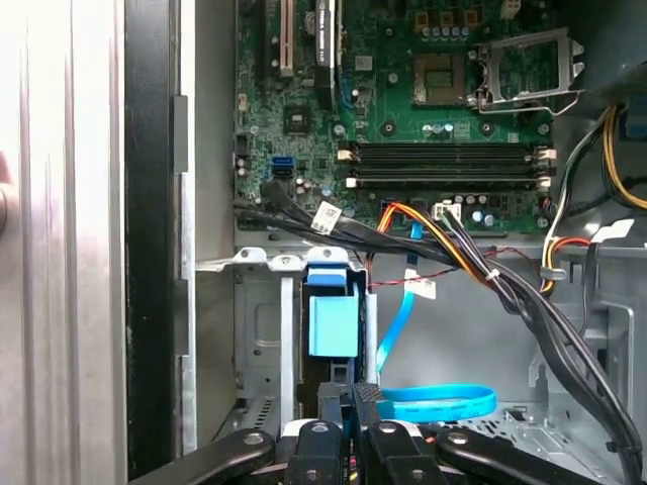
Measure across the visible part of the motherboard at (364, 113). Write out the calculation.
Physical size ~ 24.3 cm
Endpoints: (236, 111), (551, 118)
Size in pixels = sqrt((551 - 236)**2 + (118 - 111)**2) = 315 px
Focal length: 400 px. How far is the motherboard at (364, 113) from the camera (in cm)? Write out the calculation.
Depth = focal length * physical size / size in pixels = 400 * 24.3 / 315 = 30.9 cm
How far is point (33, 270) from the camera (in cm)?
34.5
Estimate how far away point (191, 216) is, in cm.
16.6
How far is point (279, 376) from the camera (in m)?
0.33
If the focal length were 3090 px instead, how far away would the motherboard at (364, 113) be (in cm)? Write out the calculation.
Depth = focal length * physical size / size in pixels = 3090 * 24.3 / 315 = 238.4 cm
